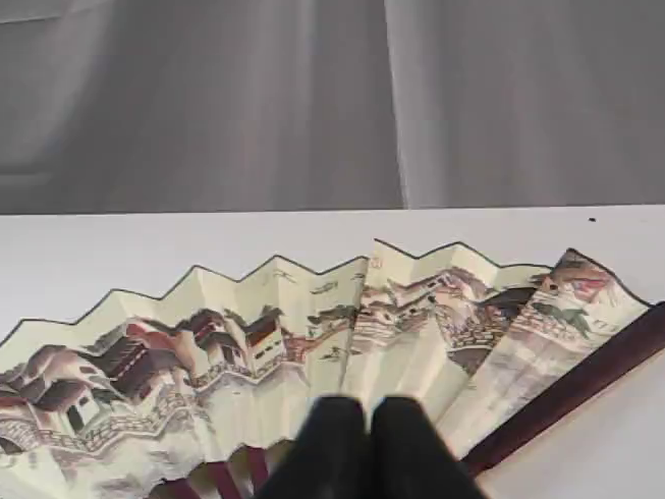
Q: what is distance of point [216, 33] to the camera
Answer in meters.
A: Roughly 1.274 m.
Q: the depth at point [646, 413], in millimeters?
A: Roughly 451 mm.
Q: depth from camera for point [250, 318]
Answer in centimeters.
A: Roughly 55.7 cm.
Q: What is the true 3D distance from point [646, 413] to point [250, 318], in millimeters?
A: Roughly 232 mm.
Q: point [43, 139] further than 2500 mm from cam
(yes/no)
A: No.
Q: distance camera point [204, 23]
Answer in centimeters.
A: Roughly 127.7 cm.
